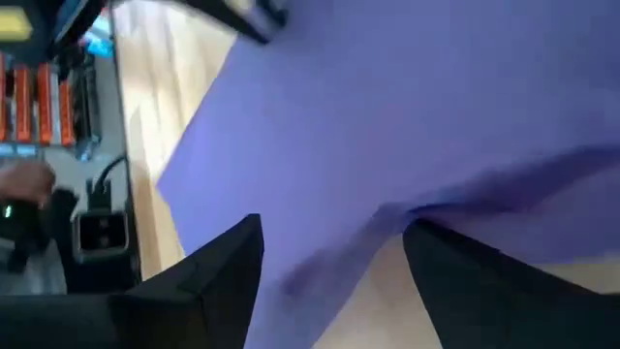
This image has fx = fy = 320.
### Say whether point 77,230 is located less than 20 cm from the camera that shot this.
no

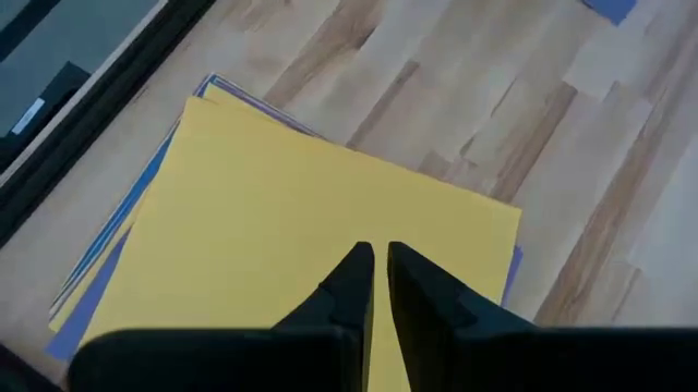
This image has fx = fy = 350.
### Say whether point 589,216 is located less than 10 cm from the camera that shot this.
no

